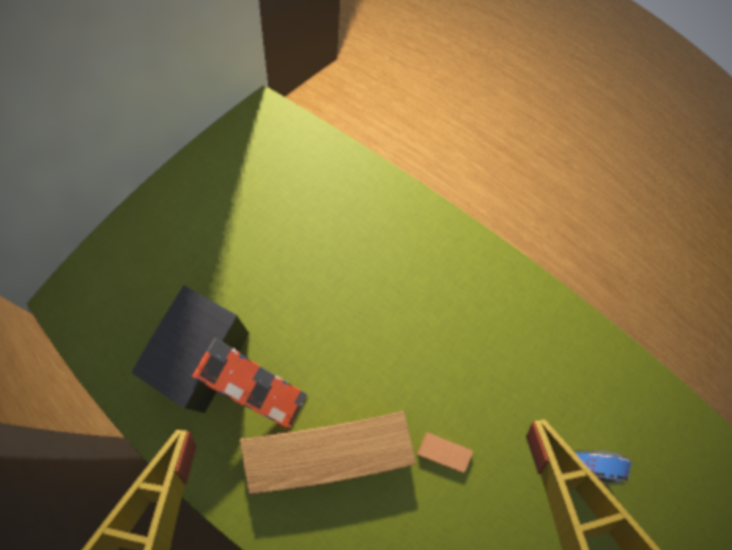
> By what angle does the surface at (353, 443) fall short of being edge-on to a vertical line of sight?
90 degrees.
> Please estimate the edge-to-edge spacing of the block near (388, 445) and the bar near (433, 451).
1.0 cm.
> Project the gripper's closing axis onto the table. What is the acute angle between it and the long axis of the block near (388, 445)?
10 degrees.
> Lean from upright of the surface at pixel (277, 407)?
51 degrees.
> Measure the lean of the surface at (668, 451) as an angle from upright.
90 degrees.
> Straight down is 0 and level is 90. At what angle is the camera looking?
23 degrees.
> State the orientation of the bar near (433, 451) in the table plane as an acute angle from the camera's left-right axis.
25 degrees.
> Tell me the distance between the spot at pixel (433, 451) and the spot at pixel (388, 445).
6.2 cm.
